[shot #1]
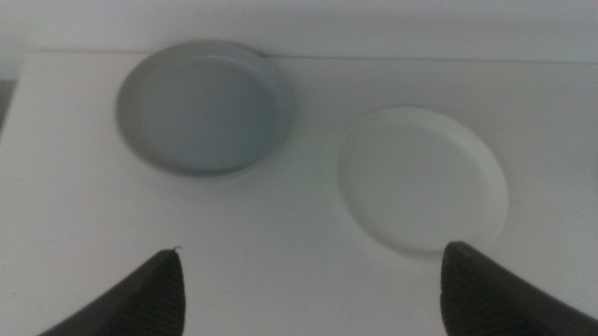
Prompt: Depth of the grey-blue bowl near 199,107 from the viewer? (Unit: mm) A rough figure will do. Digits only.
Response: 485

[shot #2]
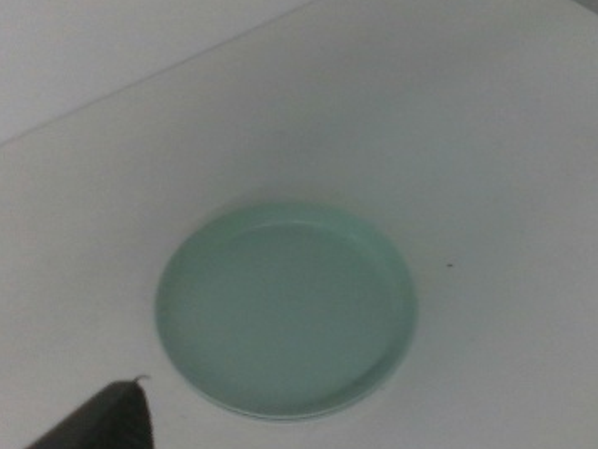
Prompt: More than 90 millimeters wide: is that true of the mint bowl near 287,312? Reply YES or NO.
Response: YES.

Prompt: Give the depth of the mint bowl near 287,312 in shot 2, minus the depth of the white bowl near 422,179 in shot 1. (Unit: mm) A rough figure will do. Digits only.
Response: 86

